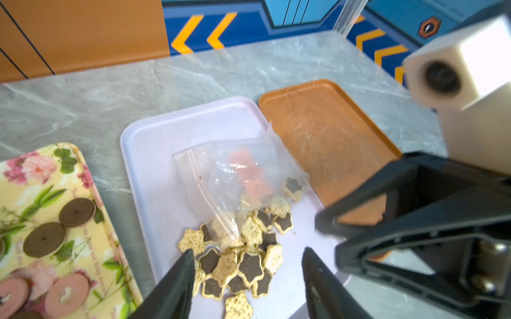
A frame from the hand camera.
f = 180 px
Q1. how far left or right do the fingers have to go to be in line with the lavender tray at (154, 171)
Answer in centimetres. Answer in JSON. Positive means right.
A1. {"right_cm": -13.0}

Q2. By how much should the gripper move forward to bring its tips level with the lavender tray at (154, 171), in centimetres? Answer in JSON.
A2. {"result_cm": 14.7}

